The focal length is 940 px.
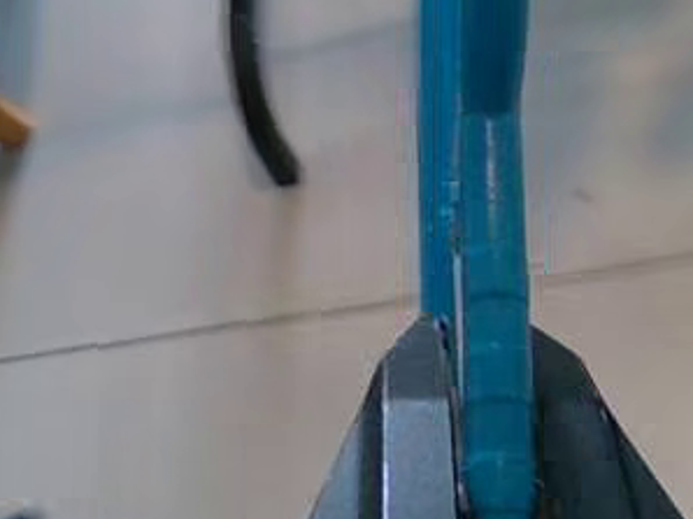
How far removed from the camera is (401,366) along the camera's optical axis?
9.0cm

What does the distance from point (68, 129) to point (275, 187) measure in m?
0.28

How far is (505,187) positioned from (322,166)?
2.738ft

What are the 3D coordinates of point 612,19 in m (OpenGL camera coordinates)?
(0.249, 0.224, -0.856)

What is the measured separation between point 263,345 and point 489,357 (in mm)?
771

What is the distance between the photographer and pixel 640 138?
802 millimetres

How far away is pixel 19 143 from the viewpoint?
1.05 meters

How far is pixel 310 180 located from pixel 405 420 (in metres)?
0.83

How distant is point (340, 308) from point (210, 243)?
15.7 cm

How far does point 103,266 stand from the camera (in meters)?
0.94

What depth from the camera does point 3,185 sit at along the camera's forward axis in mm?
1031

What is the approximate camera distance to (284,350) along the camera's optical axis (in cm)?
83.4

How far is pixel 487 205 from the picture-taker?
0.08 metres

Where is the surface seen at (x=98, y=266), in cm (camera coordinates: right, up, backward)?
(-24.2, -0.6, -94.1)

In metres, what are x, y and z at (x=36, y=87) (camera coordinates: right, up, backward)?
(-0.354, 0.198, -1.090)

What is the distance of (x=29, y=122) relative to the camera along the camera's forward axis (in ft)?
3.49

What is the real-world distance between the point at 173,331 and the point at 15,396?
0.17 metres

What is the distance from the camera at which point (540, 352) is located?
0.293 ft
